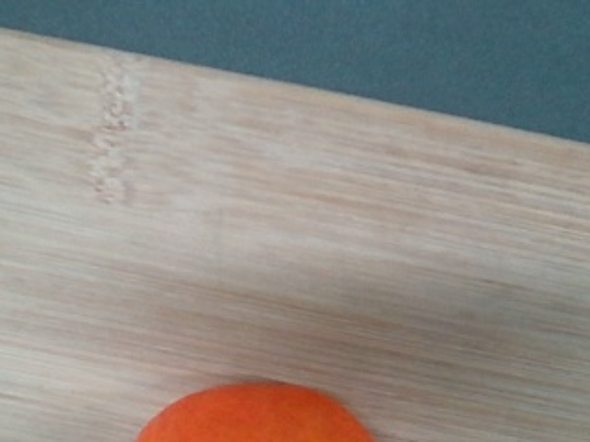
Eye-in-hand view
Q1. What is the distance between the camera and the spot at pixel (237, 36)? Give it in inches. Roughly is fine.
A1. 7 inches

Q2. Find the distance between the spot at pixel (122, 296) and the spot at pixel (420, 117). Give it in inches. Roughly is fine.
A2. 3 inches

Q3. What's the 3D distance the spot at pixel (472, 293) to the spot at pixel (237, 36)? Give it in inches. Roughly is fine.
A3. 3 inches

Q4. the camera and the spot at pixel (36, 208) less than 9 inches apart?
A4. yes

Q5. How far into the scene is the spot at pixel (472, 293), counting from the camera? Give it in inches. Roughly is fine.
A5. 7 inches

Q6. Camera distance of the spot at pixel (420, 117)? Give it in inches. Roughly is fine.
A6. 7 inches

